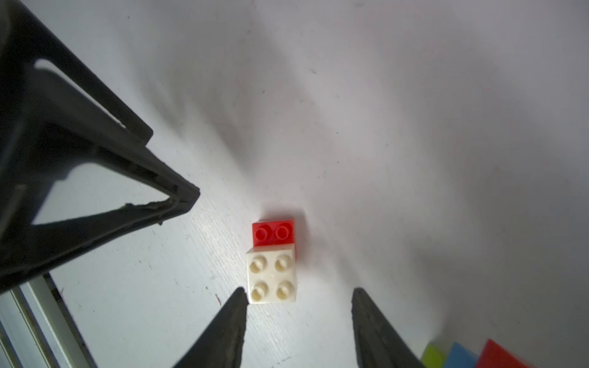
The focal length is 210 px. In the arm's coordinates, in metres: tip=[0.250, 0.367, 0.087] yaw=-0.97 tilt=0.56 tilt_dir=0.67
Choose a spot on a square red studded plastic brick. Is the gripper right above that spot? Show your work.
Square red studded plastic brick: pixel (275, 233)
Where the gripper would land: (298, 270)
Offset right in the picture ≈ -0.018 m
Offset up in the picture ≈ 0.021 m
Picture right, in the arm's axes = (cos(yaw), sin(yaw)) = (cos(-0.97), sin(-0.97)) = (0.565, -0.825)
Picture up, in the arm's axes = (-sin(yaw), cos(yaw)) = (0.825, 0.565)
Move = offset right * picture right + offset up * picture up = -0.018 * (0.565, -0.825) + 0.021 * (0.825, 0.565) = (0.007, 0.027) m
New position = tip + move = (0.250, 0.367) + (0.007, 0.027) = (0.257, 0.394) m
Length of the move = sqrt(0.007^2 + 0.027^2) = 0.028 m
Lined up (within 0.02 m)? 0.028 >= 0.02, so no
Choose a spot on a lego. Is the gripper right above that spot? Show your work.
Lego: pixel (271, 259)
Where the gripper would land: (298, 270)
Offset right in the picture ≈ -0.018 m
Offset up in the picture ≈ 0.007 m
Picture right, in the arm's axes = (cos(yaw), sin(yaw)) = (cos(-0.97), sin(-0.97)) = (0.565, -0.825)
Picture up, in the arm's axes = (-sin(yaw), cos(yaw)) = (0.825, 0.565)
Move = offset right * picture right + offset up * picture up = -0.018 * (0.565, -0.825) + 0.007 * (0.825, 0.565) = (-0.004, 0.019) m
New position = tip + move = (0.250, 0.367) + (-0.004, 0.019) = (0.246, 0.386) m
Length of the move = sqrt((-0.004)^2 + 0.019^2) = 0.019 m
Lined up (within 0.02 m)? 0.019 < 0.02, so yes
